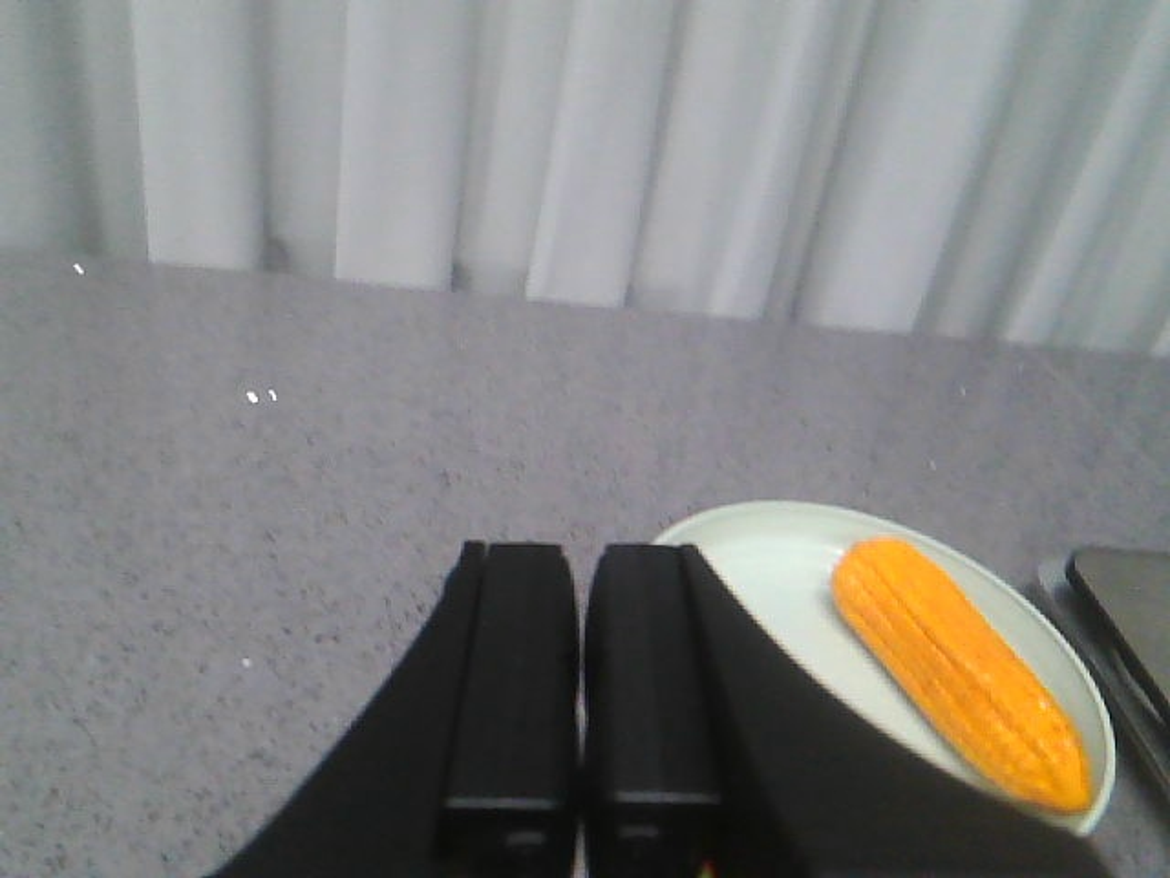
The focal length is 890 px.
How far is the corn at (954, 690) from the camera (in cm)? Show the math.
Real size ≈ 4.5 cm
Edges: (925, 716), (1006, 645)
Size in pixels = √((1006 - 925)² + (716 - 645)²) = 108 px
Depth = focal length × real size / size in pixels = 890 × 4.5 / 108 = 37.1 cm
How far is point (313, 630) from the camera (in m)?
0.39
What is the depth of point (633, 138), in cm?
64.6
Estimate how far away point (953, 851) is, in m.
0.06
